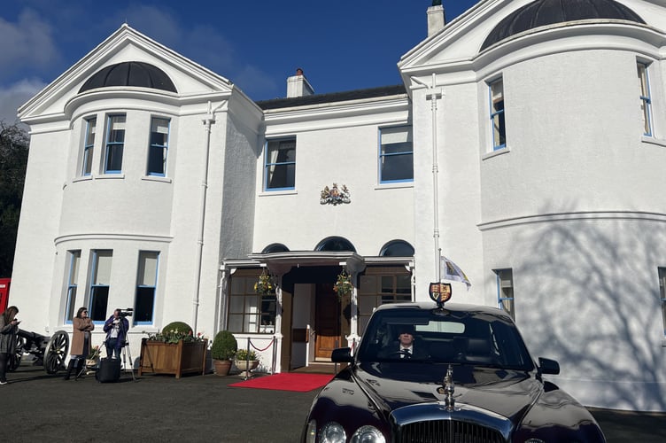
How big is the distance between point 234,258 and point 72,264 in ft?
16.4

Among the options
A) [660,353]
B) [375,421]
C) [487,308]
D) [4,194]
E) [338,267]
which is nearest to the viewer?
[375,421]

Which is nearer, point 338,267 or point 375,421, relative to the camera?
point 375,421

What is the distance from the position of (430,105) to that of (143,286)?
32.3ft

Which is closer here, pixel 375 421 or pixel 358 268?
pixel 375 421

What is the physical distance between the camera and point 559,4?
1234cm

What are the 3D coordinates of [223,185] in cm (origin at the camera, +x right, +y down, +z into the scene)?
(-336, -110, 1523)

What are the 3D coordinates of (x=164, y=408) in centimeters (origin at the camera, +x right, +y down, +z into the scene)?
(-300, 333, 884)

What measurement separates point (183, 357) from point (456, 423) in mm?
11277

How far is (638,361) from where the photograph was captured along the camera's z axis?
10.0 metres

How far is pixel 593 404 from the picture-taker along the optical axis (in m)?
10.0

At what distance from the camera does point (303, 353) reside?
15617mm

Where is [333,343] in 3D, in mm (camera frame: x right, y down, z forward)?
(14, 3852, 15703)

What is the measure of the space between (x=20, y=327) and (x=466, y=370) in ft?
54.8

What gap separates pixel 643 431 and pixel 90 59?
62.1 ft

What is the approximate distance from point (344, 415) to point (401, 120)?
13.6m

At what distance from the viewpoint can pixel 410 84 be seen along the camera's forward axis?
574 inches

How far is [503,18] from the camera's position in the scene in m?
13.8

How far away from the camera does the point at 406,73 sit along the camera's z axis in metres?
14.1

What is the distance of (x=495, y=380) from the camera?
153 inches

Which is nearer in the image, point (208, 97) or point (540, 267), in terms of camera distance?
point (540, 267)

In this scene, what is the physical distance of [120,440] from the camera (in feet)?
21.7

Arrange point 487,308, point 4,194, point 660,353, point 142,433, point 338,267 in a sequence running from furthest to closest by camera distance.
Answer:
point 4,194 > point 338,267 > point 660,353 > point 142,433 > point 487,308
